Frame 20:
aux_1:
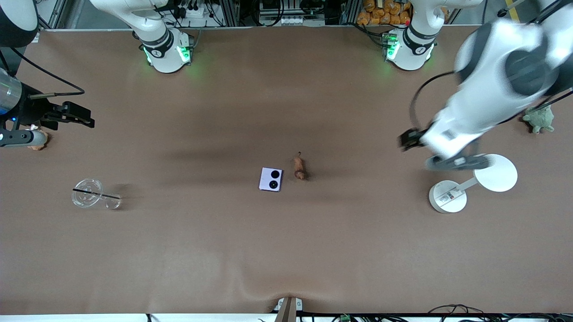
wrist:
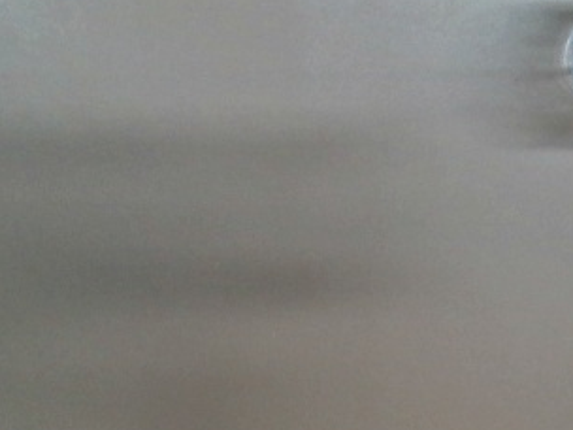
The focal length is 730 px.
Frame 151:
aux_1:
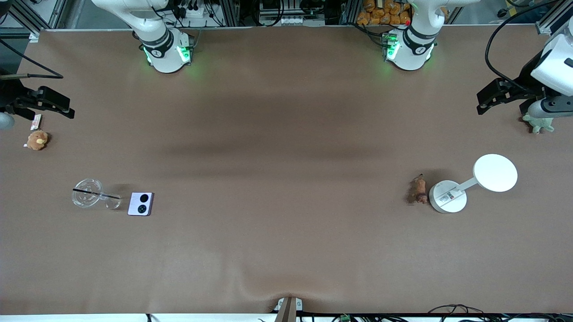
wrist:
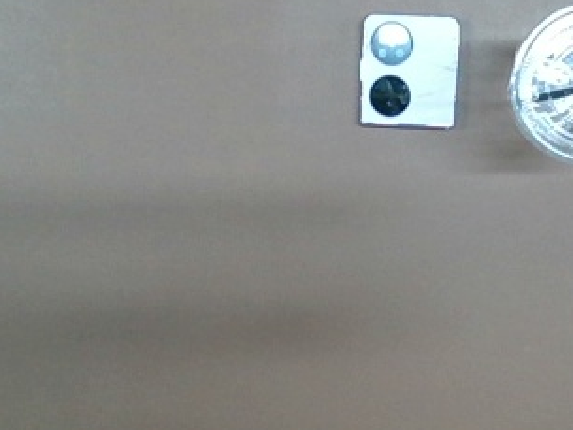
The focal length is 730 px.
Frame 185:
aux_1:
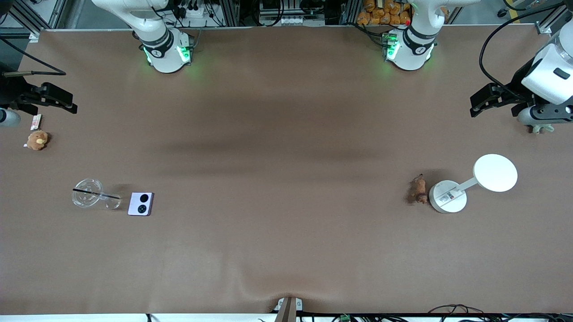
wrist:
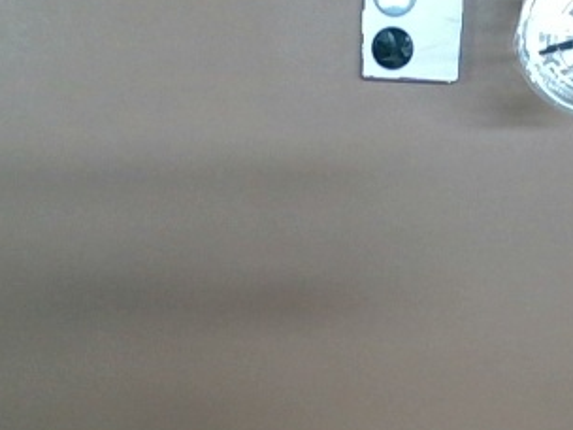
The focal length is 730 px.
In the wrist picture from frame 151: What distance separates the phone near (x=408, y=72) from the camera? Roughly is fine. ~571 millimetres
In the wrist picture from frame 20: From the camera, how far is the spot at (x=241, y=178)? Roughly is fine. ~568 millimetres
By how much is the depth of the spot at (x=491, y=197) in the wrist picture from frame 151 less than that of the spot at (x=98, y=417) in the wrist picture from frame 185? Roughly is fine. 99 millimetres
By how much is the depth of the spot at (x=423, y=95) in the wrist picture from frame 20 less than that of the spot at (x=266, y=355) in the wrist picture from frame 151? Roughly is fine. 106 millimetres
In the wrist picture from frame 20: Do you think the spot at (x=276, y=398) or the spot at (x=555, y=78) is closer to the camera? The spot at (x=555, y=78)
